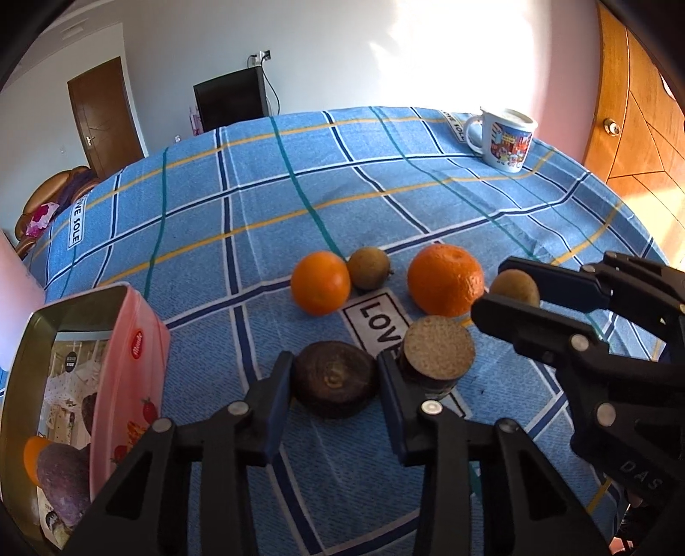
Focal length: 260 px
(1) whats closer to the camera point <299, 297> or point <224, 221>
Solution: Point <299, 297>
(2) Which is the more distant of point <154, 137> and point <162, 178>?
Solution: Point <154, 137>
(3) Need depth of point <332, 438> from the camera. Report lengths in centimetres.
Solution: 10.6 cm
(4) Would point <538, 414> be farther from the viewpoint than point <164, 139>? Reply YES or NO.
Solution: NO
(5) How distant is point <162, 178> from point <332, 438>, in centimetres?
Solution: 33.2 cm
